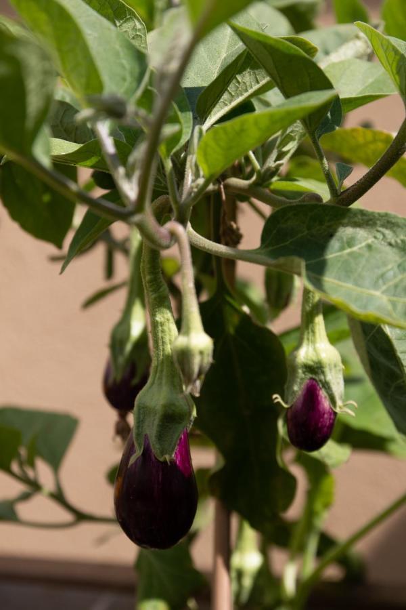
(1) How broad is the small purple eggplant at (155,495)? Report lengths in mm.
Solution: Around 45 mm
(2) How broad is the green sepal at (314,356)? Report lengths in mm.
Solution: Around 32 mm
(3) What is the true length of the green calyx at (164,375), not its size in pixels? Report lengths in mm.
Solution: Around 113 mm
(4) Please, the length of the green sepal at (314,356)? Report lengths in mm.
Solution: Around 75 mm
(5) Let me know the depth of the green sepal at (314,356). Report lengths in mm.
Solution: Around 688 mm
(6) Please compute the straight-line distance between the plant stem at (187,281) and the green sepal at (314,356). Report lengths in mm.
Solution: Around 164 mm
